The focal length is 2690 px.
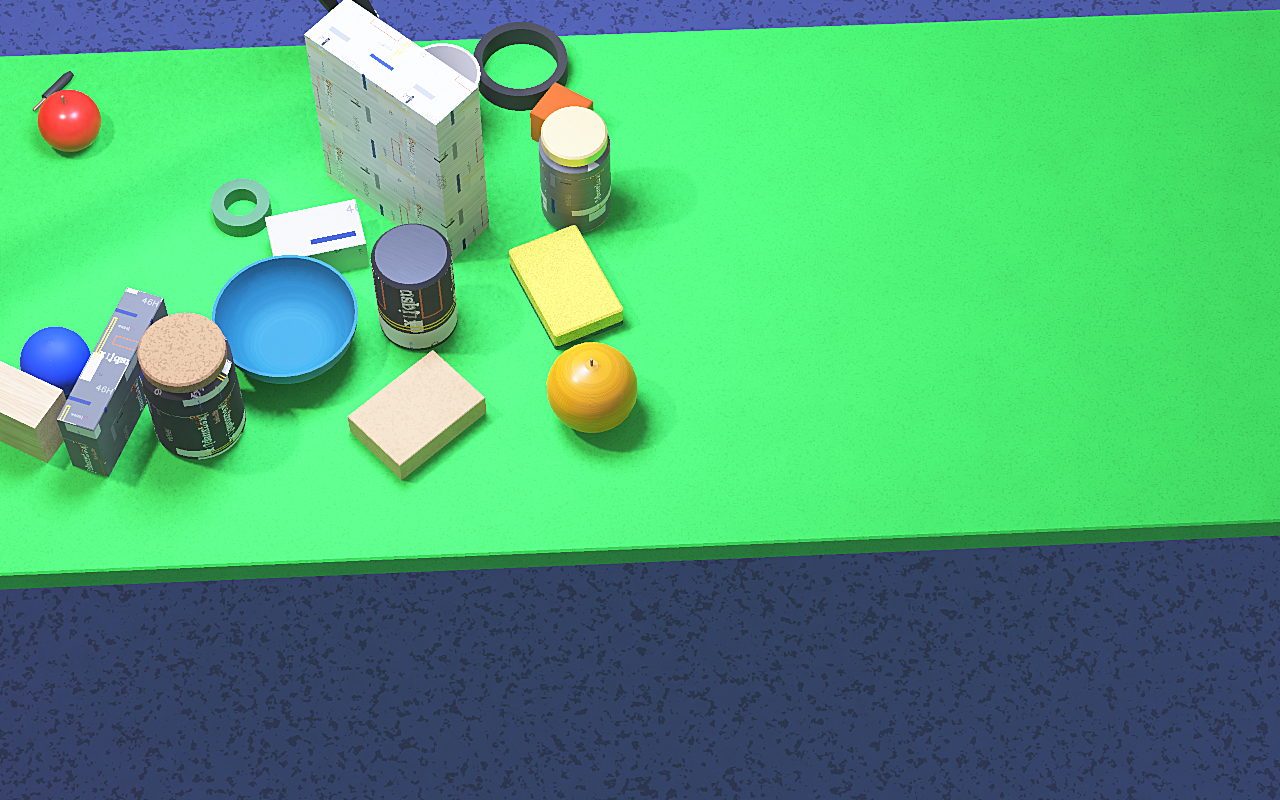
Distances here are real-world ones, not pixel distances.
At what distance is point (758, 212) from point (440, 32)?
1100 mm

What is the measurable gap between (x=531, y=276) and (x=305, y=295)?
21.5cm

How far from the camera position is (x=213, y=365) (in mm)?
2366

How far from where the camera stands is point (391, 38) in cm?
244.5

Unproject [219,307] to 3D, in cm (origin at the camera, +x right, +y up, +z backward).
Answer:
(-39.1, 8.6, -249.9)

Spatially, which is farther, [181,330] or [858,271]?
[858,271]

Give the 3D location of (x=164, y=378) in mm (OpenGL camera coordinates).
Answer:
(-417, 19, -2359)

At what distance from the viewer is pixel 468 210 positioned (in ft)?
8.35

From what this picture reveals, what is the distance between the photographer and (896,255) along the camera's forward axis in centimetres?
258.7

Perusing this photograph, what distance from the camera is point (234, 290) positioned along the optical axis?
2.52m

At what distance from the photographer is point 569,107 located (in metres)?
2.52

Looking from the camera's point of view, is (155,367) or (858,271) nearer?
(155,367)

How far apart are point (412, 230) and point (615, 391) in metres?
0.24

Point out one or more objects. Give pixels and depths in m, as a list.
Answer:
- box [321,235]: 2.549 m

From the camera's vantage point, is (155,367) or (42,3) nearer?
(155,367)

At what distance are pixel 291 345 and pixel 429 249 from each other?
0.17 metres

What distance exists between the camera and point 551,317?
8.255 ft

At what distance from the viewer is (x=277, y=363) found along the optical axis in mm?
2516
